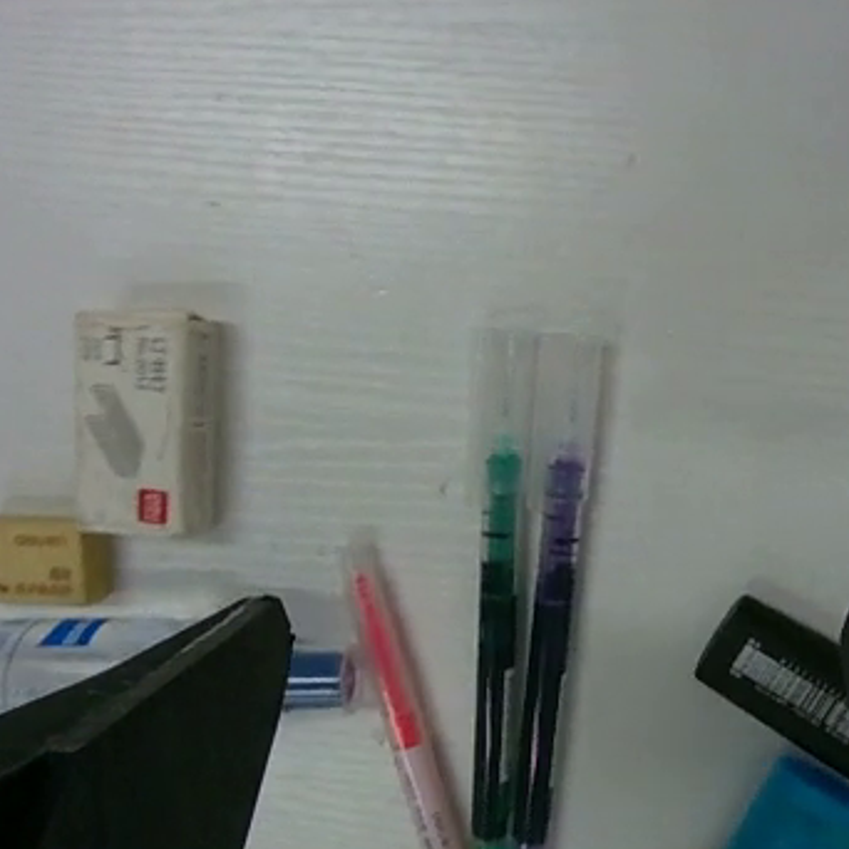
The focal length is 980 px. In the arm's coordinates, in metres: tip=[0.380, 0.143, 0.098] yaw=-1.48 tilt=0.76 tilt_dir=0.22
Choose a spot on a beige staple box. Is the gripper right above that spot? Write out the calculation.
Beige staple box: at (26, 557)
Spot straight below the gripper: (613, 529)
Gap right in the picture ≈ -0.149 m
Gap up in the picture ≈ -0.007 m
Picture right, in the arm's axes = (cos(yaw), sin(yaw)) = (cos(-1.48), sin(-1.48)) = (0.091, -0.996)
Picture up, in the arm's axes = (-sin(yaw), cos(yaw)) = (0.996, 0.091)
Move = gap right × picture right + gap up × picture up = -0.149 × (0.091, -0.996) + (-0.007) × (0.996, 0.091) = (-0.021, 0.148) m
Goal = tip + move = (0.380, 0.143) + (-0.021, 0.148) = (0.359, 0.291) m
Length of the move = √((-0.021)² + 0.148²) = 0.149 m
Lined up (within 0.02 m)? 0.149 ≥ 0.02, so no
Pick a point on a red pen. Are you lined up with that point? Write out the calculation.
Red pen: at (428, 798)
Spot straight below the gripper: (613, 529)
Gap right in the picture ≈ -0.048 m
Gap up in the picture ≈ -0.070 m
Picture right, in the arm's axes = (cos(yaw), sin(yaw)) = (cos(-1.48), sin(-1.48)) = (0.091, -0.996)
Picture up, in the arm's axes = (-sin(yaw), cos(yaw)) = (0.996, 0.091)
Move = gap right × picture right + gap up × picture up = -0.048 × (0.091, -0.996) + (-0.070) × (0.996, 0.091) = (-0.074, 0.041) m
Goal = tip + move = (0.380, 0.143) + (-0.074, 0.041) = (0.306, 0.184) m
Length of the move = √((-0.074)² + 0.041²) = 0.085 m
Lined up (within 0.02 m)? 0.085 ≥ 0.02, so no
